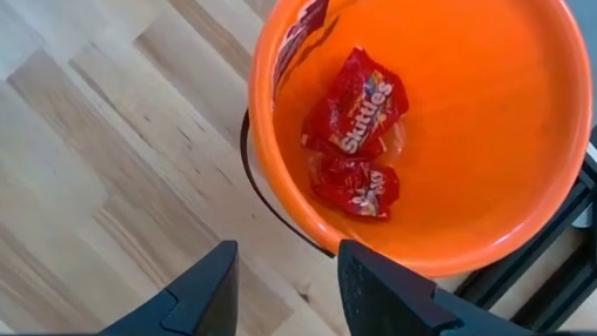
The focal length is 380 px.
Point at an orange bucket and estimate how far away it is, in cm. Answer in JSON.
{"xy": [532, 155], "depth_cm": 20.3}
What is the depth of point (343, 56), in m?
0.281
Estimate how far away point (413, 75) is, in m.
0.277
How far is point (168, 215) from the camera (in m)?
0.302
